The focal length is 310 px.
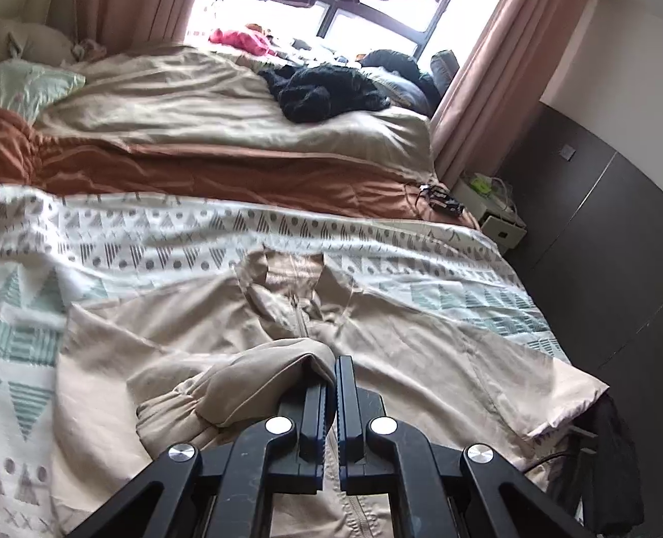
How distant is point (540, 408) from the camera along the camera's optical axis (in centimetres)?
45.9

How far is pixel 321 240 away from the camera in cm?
61.6

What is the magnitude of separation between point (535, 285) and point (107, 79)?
6.800 feet

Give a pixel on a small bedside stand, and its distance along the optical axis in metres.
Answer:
(493, 205), 1.437 metres

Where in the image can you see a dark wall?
(635, 271)

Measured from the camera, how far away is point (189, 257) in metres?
0.46

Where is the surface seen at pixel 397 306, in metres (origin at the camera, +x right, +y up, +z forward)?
(0.116, -0.066, 0.545)

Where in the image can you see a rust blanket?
(228, 170)

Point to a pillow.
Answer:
(20, 89)

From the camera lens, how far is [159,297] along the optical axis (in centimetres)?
37.3

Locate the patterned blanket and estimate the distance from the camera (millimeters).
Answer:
[76,246], 368 millimeters

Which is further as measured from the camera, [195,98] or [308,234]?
[195,98]

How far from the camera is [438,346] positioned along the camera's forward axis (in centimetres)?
51.5

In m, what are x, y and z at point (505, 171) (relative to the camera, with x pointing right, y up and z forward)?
(1.085, 0.623, 1.681)

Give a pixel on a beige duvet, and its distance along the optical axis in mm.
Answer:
[208, 99], 818 mm

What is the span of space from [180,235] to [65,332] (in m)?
0.25

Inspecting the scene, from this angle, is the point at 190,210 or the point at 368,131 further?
the point at 368,131

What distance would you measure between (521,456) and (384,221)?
1.927 ft

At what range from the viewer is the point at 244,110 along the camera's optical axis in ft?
2.77

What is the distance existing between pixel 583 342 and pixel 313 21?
2533 mm

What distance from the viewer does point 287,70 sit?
108.0 centimetres

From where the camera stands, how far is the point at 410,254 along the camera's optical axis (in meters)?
0.69
